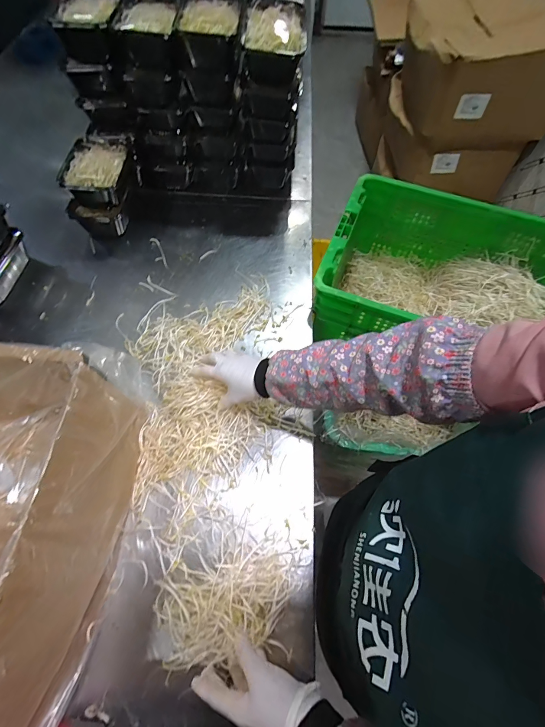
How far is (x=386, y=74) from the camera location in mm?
1799

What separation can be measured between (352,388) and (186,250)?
0.556 meters

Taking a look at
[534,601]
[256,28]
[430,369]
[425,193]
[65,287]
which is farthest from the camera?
[425,193]

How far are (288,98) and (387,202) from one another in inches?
13.31

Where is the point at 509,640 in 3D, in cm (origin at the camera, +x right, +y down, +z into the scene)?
(14.3, 16.7, 20.6)

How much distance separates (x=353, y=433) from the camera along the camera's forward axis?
0.845 metres

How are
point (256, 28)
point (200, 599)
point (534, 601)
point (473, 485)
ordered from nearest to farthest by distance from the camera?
point (534, 601), point (473, 485), point (200, 599), point (256, 28)

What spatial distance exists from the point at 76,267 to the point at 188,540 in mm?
621

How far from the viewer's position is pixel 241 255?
2.546 ft

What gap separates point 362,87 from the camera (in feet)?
7.075

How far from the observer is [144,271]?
29.85 inches

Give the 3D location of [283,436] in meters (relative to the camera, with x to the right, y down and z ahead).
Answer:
(0.019, 0.128, 0.595)

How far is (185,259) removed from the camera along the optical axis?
2.546 feet

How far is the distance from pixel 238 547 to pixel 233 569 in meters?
0.028

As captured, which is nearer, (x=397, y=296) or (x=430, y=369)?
(x=430, y=369)

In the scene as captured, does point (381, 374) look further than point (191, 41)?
No

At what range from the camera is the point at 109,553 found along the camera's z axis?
0.475 metres

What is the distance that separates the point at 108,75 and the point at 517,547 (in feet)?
3.200

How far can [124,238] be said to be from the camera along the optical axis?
31.44 inches

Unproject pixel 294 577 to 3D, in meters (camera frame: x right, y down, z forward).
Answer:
(0.032, 0.307, 0.487)

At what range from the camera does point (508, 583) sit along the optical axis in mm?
213

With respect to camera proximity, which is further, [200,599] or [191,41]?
[191,41]

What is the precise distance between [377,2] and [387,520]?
106.18 inches
